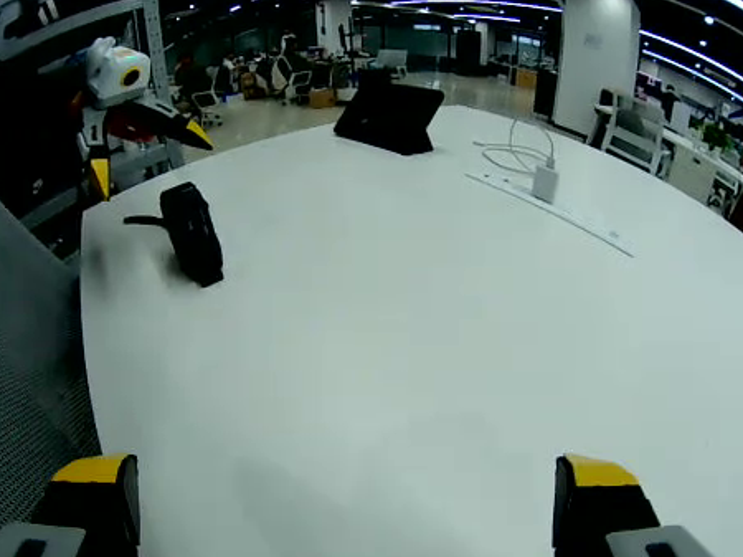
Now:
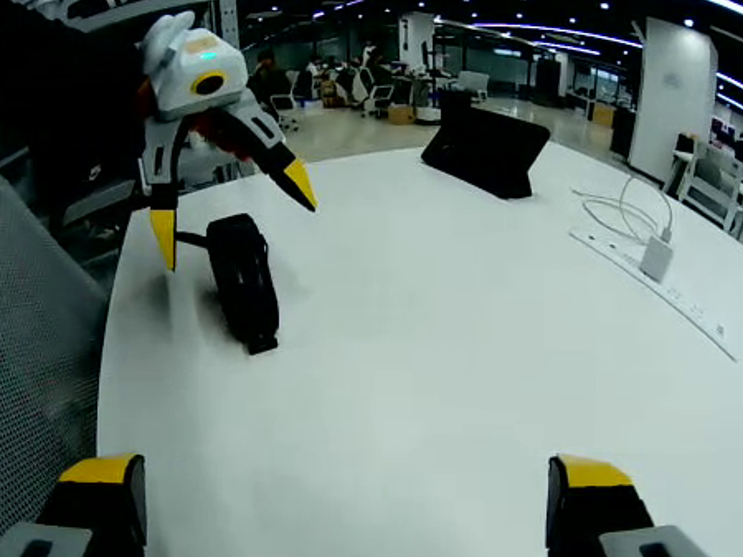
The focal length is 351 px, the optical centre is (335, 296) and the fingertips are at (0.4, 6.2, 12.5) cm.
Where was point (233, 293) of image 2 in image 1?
[185, 239]
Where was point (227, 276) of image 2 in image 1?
[180, 230]
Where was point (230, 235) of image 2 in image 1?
[179, 199]
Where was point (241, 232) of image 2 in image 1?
[188, 194]
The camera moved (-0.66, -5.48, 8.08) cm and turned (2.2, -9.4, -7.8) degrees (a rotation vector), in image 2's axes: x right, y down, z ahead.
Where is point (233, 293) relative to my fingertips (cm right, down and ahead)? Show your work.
Match in image 1: (185, 239)
Lens distortion: too large to triangulate
Estimated depth: about 26.2 cm
Right of the camera: about -7.8 cm
Down from the camera: about -0.3 cm
Offset = (right, down, depth) - fingertips = (-7.8, -0.3, 26.2) - (0.4, 6.2, 12.5) = (-8.2, -6.5, 13.7) cm
Is that point where the fingertips would close? no
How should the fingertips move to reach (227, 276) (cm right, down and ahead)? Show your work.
Match in image 1: (180, 230)
Lens distortion: too large to triangulate
Estimated depth: about 26.1 cm
Right of the camera: about -8.4 cm
Down from the camera: about -1.5 cm
Offset = (right, down, depth) - fingertips = (-8.4, -1.5, 26.1) - (0.4, 6.2, 12.5) = (-8.8, -7.7, 13.6) cm
Is that point where the fingertips would close? no
